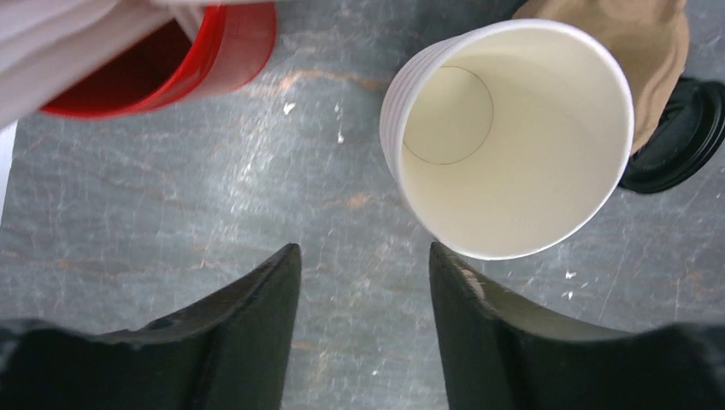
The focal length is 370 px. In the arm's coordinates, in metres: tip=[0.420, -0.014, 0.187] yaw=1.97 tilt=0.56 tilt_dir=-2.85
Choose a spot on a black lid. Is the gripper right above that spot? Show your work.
Black lid: at (680, 147)
Spot straight below the gripper: (350, 162)
Error right in the image ≈ 0.271 m
Error up in the image ≈ 0.015 m
Image right, in the arm's axes = (cos(yaw), sin(yaw)) = (cos(1.97), sin(1.97)) = (-0.389, 0.921)
Image up, in the arm's axes = (-sin(yaw), cos(yaw)) = (-0.921, -0.389)
Move = error right * image right + error up * image up = 0.271 * (-0.389, 0.921) + 0.015 * (-0.921, -0.389) = (-0.119, 0.244) m
Target = tip + move = (0.420, -0.014) + (-0.119, 0.244) = (0.301, 0.230) m
Distance to move = sqrt((-0.119)^2 + 0.244^2) = 0.271 m
Lined up (within 0.02 m)? 0.271 >= 0.02, so no
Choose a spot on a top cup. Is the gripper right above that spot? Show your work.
Top cup: at (539, 73)
Spot straight below the gripper: (350, 162)
Error right in the image ≈ 0.079 m
Error up in the image ≈ 0.070 m
Image right, in the arm's axes = (cos(yaw), sin(yaw)) = (cos(1.97), sin(1.97)) = (-0.389, 0.921)
Image up, in the arm's axes = (-sin(yaw), cos(yaw)) = (-0.921, -0.389)
Move = error right * image right + error up * image up = 0.079 * (-0.389, 0.921) + 0.070 * (-0.921, -0.389) = (-0.095, 0.046) m
Target = tip + move = (0.420, -0.014) + (-0.095, 0.046) = (0.325, 0.032) m
Distance to move = sqrt((-0.095)^2 + 0.046^2) = 0.106 m
Lined up (within 0.02 m)? 0.106 >= 0.02, so no
